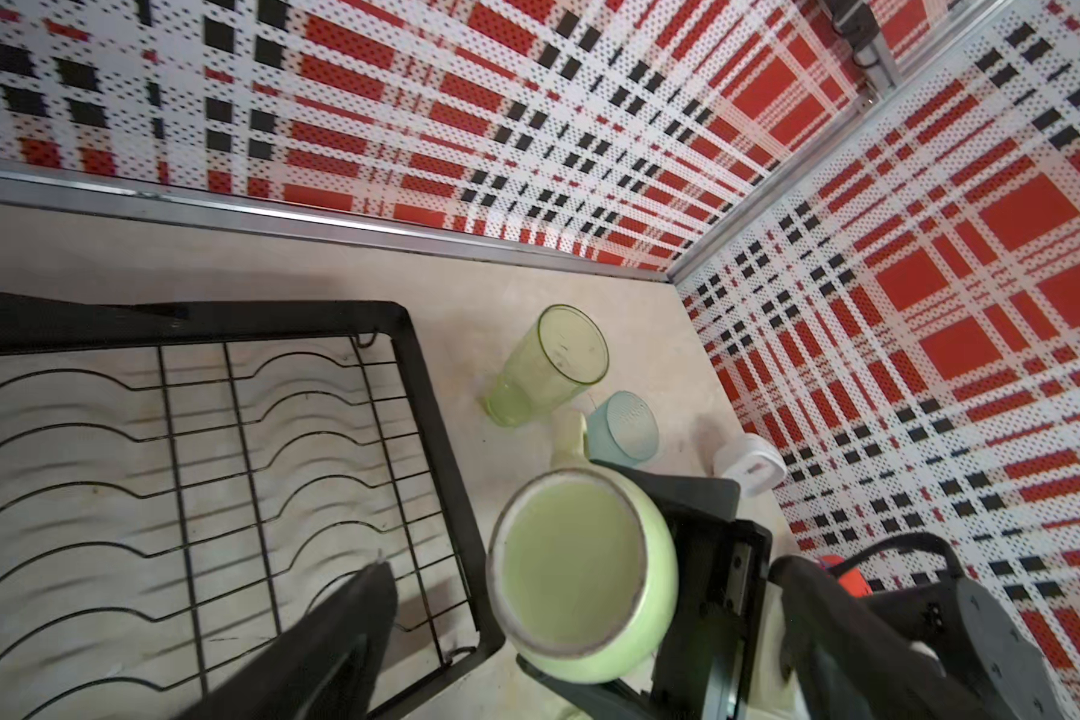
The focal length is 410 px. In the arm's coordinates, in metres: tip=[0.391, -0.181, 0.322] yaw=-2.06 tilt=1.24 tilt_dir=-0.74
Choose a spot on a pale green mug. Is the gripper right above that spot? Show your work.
Pale green mug: at (581, 562)
Spot straight below the gripper: (337, 669)
Error right in the image ≈ 0.027 m
Error up in the image ≈ 0.017 m
Image right, in the arm's axes = (cos(yaw), sin(yaw)) = (cos(-2.06), sin(-2.06)) = (-0.470, -0.883)
Image up, in the arm's axes = (-sin(yaw), cos(yaw)) = (0.883, -0.470)
Move = error right × image right + error up × image up = 0.027 × (-0.470, -0.883) + 0.017 × (0.883, -0.470) = (0.002, -0.032) m
Goal = tip + move = (0.391, -0.181) + (0.002, -0.032) = (0.393, -0.213) m
Distance to move = √(0.002² + (-0.032)²) = 0.032 m
Lined up (within 0.02 m)? 0.032 ≥ 0.02, so no
